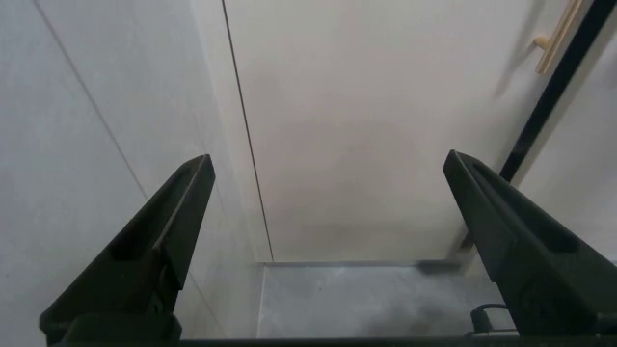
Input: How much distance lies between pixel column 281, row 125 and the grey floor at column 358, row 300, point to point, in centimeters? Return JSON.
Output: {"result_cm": 50.8}
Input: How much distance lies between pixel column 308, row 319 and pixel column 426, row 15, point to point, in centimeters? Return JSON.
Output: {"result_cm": 63.5}
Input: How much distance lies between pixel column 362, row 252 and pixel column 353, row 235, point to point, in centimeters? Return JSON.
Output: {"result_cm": 6.7}
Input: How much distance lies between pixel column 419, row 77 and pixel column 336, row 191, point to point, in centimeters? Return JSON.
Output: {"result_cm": 22.3}
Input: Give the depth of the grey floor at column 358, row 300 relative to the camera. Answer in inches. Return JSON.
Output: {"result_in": 29.2}
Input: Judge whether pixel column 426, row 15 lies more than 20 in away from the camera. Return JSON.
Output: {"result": false}
